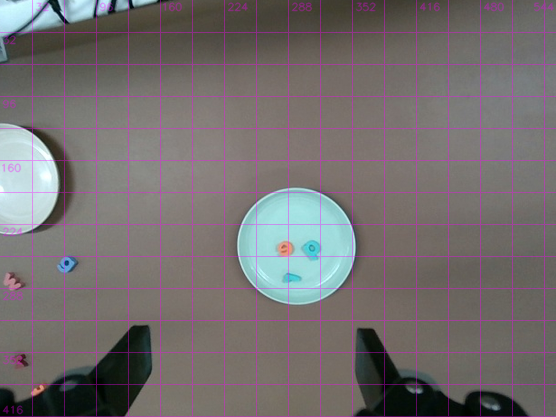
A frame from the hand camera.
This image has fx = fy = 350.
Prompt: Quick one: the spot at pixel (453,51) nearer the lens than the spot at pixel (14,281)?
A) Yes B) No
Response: A)

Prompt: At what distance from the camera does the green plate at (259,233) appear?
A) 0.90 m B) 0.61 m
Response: B)

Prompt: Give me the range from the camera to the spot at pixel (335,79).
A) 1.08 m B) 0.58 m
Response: B)

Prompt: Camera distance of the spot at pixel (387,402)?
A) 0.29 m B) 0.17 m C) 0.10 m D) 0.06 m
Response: C)

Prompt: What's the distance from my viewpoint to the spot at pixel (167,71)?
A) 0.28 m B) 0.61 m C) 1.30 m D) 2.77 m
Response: B)

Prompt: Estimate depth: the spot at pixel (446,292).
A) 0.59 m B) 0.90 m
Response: A)

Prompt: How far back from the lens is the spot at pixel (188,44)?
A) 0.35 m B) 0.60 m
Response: B)

